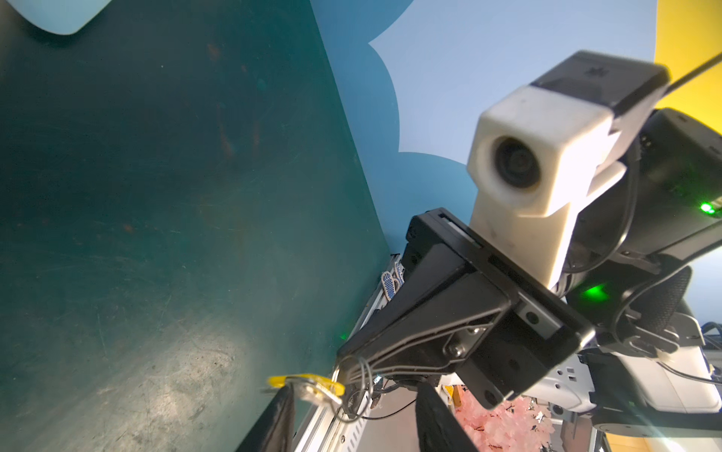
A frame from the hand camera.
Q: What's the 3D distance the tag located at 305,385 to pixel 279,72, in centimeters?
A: 42.1
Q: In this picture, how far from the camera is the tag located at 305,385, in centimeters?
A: 11.3
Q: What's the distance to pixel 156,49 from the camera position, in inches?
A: 9.5
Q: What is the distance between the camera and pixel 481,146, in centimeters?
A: 9.1
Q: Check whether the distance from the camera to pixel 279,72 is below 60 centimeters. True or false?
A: true
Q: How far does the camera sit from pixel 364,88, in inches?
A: 21.9
